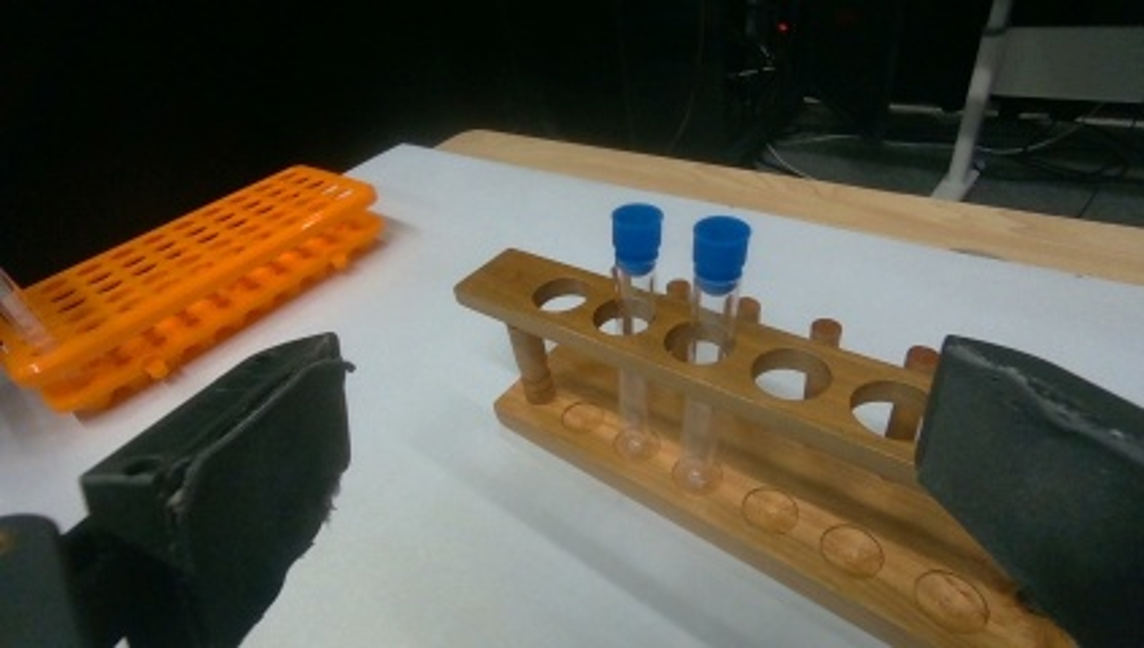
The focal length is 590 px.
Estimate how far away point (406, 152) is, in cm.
63.2
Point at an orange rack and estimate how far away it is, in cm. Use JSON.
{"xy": [136, 309], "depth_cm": 35.2}
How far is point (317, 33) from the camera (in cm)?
114.5
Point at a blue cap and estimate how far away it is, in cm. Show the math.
Pixel: (638, 220)
Edge pixels: (638, 203), (638, 274)
Span in the image = 274 - 203 = 71 px
Physical span ≈ 2.2 cm
Distance = focal length * physical span / span in the image = 590 * 2.2 / 71 = 18.3 cm
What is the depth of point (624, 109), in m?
1.624
